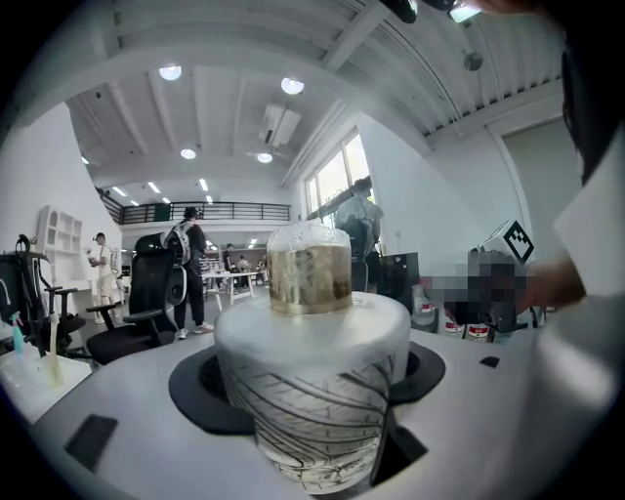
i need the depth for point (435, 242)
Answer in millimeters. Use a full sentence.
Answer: Point (435, 242) has a depth from the camera of 1878 mm.
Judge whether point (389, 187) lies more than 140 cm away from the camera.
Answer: yes
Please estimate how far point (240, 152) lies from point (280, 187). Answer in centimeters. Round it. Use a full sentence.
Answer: The segment joining point (240, 152) and point (280, 187) has a length of 236 cm.
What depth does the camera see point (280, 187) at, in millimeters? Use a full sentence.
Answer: Point (280, 187) is at a depth of 6663 mm.
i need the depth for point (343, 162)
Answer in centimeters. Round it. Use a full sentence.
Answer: From where the picture was taken, point (343, 162) is about 397 cm away.
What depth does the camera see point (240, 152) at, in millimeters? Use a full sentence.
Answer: The camera is separated from point (240, 152) by 5162 mm.
